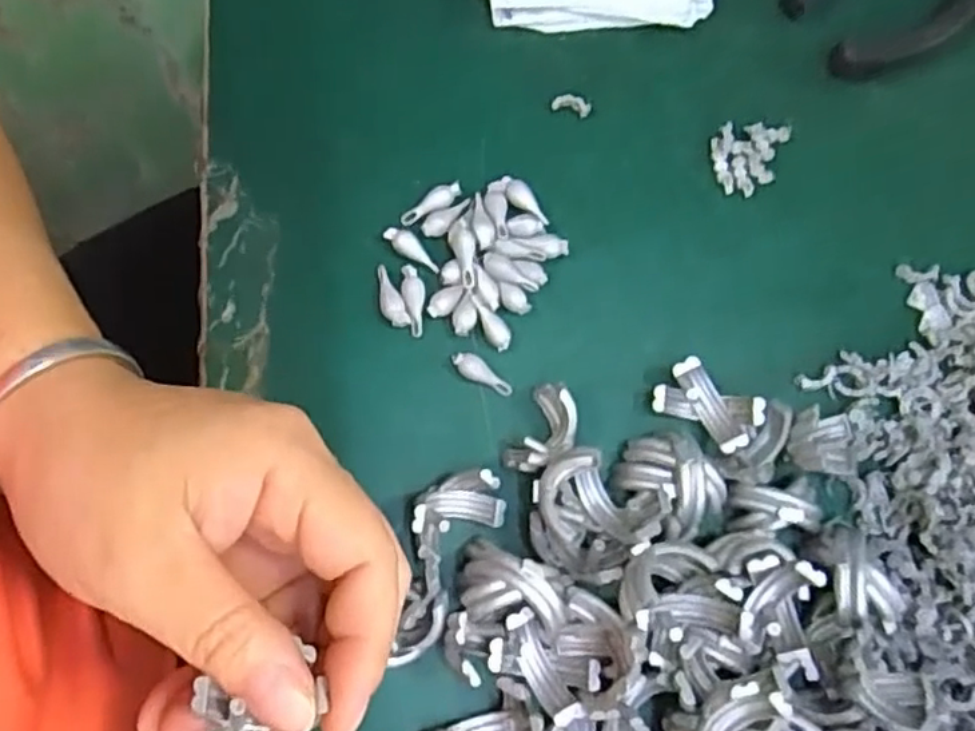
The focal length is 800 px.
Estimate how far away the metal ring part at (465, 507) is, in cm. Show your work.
Opposite edges: (410, 526), (500, 488)
Physical size ≈ 3.0 cm
Size in the image = √((500 - 410)² + (526 - 488)²) = 98 px
Depth = focal length × physical size / size in the image = 800 × 3.0 / 98 = 24.5 cm
